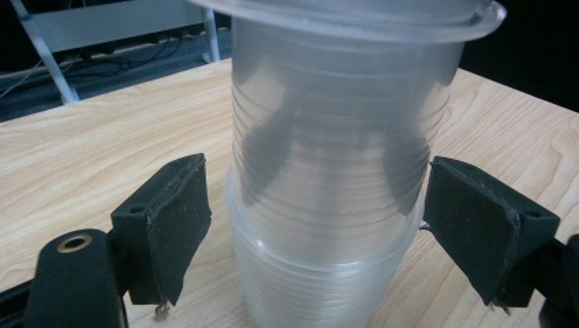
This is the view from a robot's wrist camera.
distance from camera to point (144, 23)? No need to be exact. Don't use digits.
One thousand three hundred ninety-six millimetres.
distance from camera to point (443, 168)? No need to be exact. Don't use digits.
Ninety-one millimetres.
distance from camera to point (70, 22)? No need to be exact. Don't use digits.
One thousand two hundred twenty-two millimetres.
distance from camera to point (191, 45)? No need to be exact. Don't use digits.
One thousand nine hundred thirty-one millimetres.
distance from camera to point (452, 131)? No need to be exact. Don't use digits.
Two hundred ninety millimetres.
